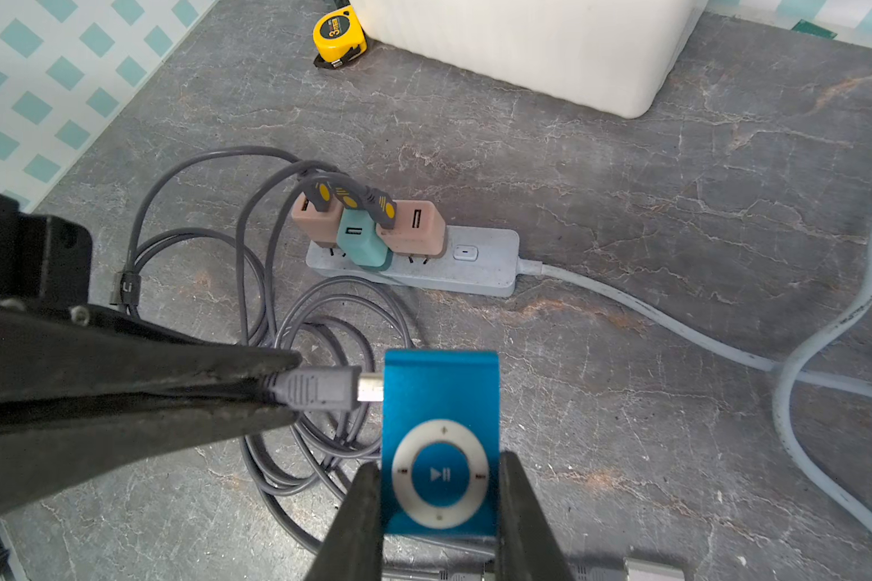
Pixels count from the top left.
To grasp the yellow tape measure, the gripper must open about five centimetres.
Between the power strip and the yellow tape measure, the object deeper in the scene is the yellow tape measure.
